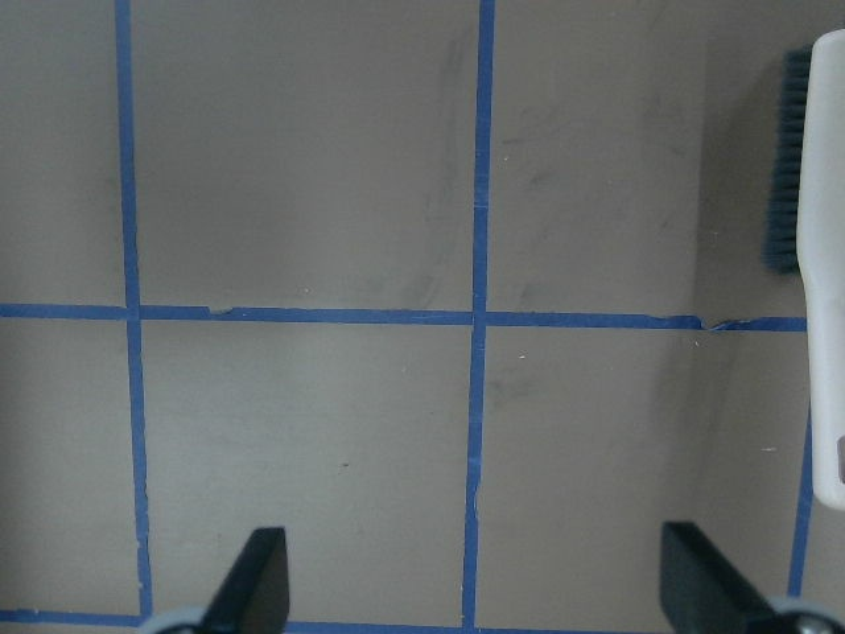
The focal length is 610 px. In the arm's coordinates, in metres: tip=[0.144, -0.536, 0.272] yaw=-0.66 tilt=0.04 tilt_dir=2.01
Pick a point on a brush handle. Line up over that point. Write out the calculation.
Brush handle: at (823, 155)
Spot straight below the gripper: (458, 370)
Error right in the image ≈ 0.215 m
Error up in the image ≈ 0.135 m
Image right, in the arm's axes = (cos(yaw), sin(yaw)) = (cos(-0.66), sin(-0.66)) = (0.790, -0.613)
Image up, in the arm's axes = (-sin(yaw), cos(yaw)) = (0.613, 0.790)
Move = error right × image right + error up × image up = 0.215 × (0.790, -0.613) + 0.135 × (0.613, 0.790) = (0.253, -0.025) m
Target = tip + move = (0.144, -0.536) + (0.253, -0.025) = (0.397, -0.561) m
Distance to move = √(0.253² + (-0.025)²) = 0.254 m
Lined up to begin with (within 0.02 m)? 0.254 ≥ 0.02, so no
